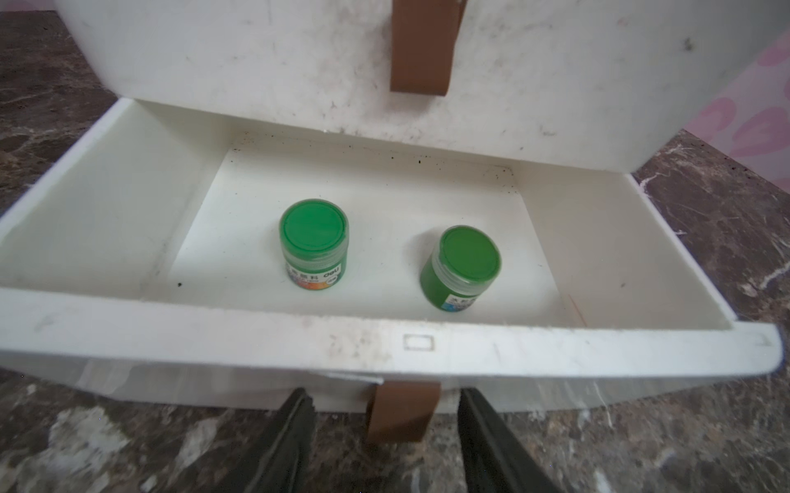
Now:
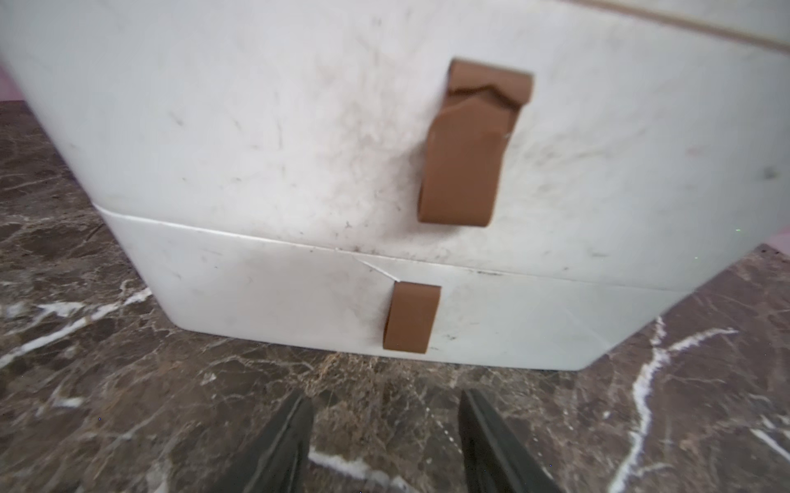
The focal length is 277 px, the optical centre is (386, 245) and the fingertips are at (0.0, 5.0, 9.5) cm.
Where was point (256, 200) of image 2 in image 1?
[252, 80]
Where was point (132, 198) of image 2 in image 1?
[142, 81]
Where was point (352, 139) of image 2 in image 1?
[332, 12]
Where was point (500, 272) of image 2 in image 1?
[466, 152]
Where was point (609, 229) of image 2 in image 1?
[556, 107]
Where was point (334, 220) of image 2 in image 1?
[321, 99]
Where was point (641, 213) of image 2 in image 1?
[582, 89]
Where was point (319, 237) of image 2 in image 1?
[309, 118]
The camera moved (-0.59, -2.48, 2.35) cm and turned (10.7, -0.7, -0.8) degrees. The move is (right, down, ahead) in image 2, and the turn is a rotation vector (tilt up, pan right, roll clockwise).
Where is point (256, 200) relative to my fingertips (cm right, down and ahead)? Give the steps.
Same point in image 1: (252, 80)
Lens distortion: small, but non-square pixels can throw off triangulation
Depth by eye ≈ 9.0 cm
Right of the camera = (x − centre x) × depth / focal length = (256 − 386) × 9.0 / 277 = -4.2 cm
Down from the camera = (y − centre y) × depth / focal length = (200 − 245) × 9.0 / 277 = -1.5 cm
From the fingertips = (right, down, depth) − fingertips = (-4.2, -1.5, 9.0) − (0.0, 5.0, 9.5) = (-4.2, -6.5, -0.5) cm
Is that point where the fingertips would close? no
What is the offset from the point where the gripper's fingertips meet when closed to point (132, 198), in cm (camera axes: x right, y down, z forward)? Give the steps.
Same point in image 1: (142, 81)
Lens distortion: small, but non-square pixels can throw off triangulation
Depth by eye ≈ 9.2 cm
Right of the camera = (x − centre x) × depth / focal length = (132 − 386) × 9.2 / 277 = -8.4 cm
Down from the camera = (y − centre y) × depth / focal length = (198 − 245) × 9.2 / 277 = -1.6 cm
From the fingertips = (right, down, depth) − fingertips = (-8.4, -1.6, 9.2) − (0.0, 5.0, 9.5) = (-8.4, -6.6, -0.3) cm
Is that point where the fingertips would close? no
